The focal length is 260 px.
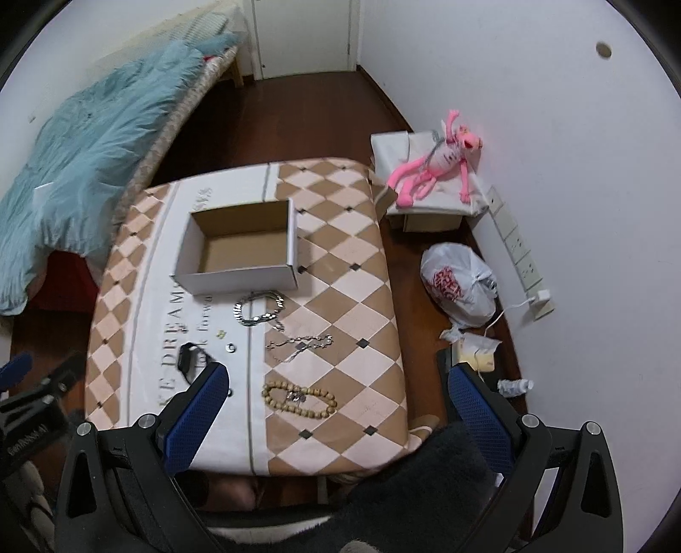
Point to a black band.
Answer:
(186, 360)

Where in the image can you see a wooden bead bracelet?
[297,397]

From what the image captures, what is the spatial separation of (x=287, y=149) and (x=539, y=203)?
46.05 inches

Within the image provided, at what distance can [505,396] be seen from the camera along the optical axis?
66.3 centimetres

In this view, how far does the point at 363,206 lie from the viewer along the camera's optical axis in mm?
461

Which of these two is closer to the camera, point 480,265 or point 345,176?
point 345,176

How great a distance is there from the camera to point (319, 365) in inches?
13.47

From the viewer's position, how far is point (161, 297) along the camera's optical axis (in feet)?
1.239

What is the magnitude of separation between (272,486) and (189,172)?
146.2 cm

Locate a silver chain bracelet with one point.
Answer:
(259, 308)

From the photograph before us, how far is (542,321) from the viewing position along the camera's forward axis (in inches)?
22.48

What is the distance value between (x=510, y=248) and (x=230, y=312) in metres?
0.782

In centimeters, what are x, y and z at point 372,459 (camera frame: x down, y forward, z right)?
(22.1, 28.8, 4.4)

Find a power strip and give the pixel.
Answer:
(519, 251)

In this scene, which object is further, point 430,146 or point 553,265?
point 430,146

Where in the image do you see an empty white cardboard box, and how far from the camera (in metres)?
(238, 251), 0.414 metres

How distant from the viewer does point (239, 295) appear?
1.257ft

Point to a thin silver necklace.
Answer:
(302, 342)

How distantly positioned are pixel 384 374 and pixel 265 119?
1.662 meters

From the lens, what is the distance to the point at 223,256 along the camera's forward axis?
409 millimetres

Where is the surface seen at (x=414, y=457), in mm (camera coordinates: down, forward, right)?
(250, 321, 113)

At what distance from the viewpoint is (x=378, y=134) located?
1.297m

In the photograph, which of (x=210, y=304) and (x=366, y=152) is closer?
(x=210, y=304)
